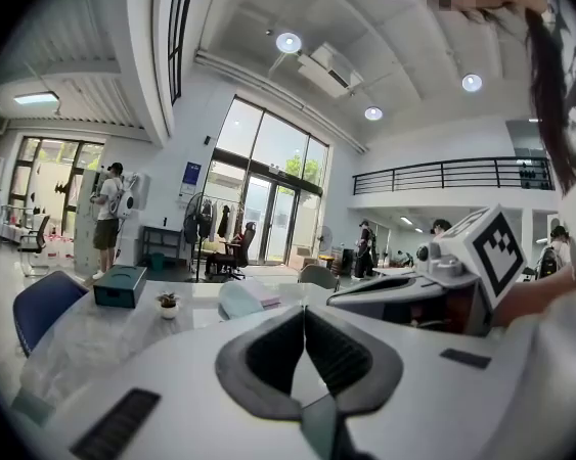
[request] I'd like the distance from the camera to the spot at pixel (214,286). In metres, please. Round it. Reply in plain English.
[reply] The image puts the spot at pixel (214,286) at a depth of 0.7 m.
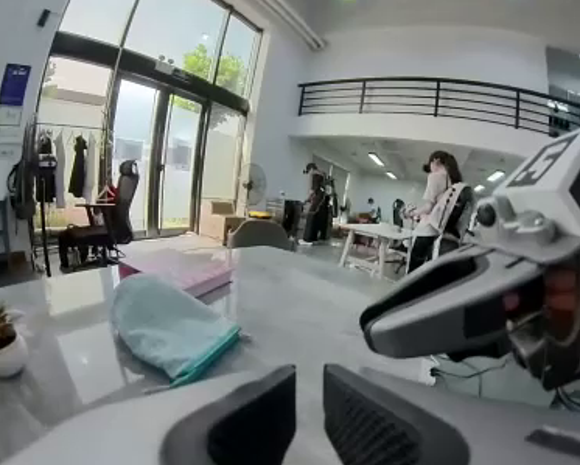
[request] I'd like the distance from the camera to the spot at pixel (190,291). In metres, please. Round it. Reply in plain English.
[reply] The image puts the spot at pixel (190,291) at a depth of 0.4 m.
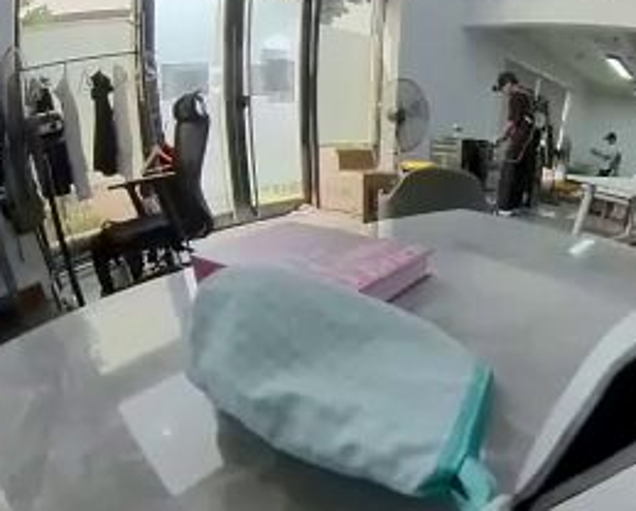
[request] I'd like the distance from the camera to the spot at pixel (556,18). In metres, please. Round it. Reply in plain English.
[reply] The image puts the spot at pixel (556,18) at a depth of 3.4 m.
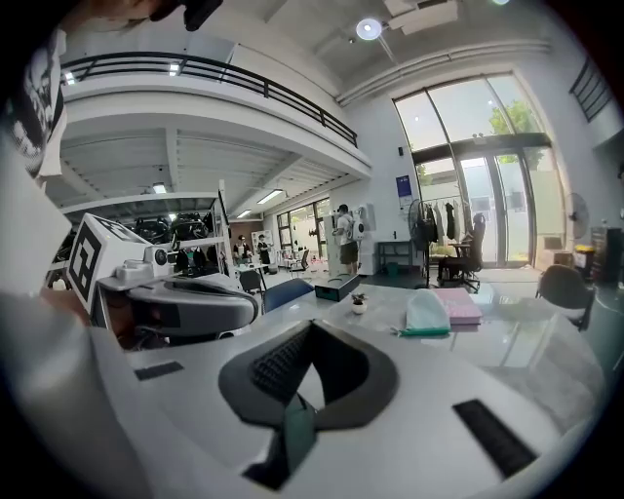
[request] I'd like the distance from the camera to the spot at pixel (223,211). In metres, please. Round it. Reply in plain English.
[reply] The image puts the spot at pixel (223,211) at a depth of 1.2 m.
